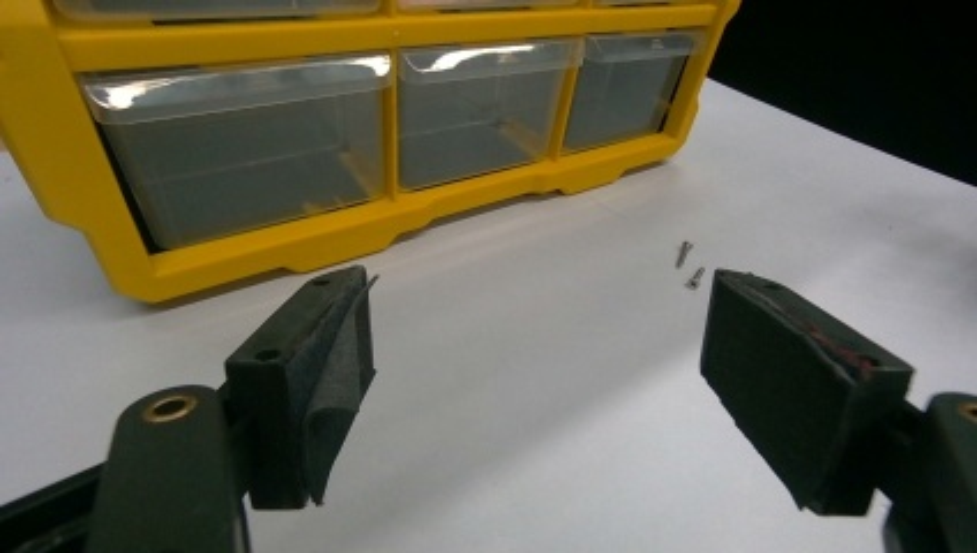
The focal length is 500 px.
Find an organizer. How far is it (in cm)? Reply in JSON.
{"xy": [245, 134], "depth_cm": 21.8}
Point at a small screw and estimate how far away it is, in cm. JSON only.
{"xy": [687, 245], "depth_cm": 32.9}
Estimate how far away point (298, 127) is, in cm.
23.0
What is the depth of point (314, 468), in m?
0.074
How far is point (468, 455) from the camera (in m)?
0.197
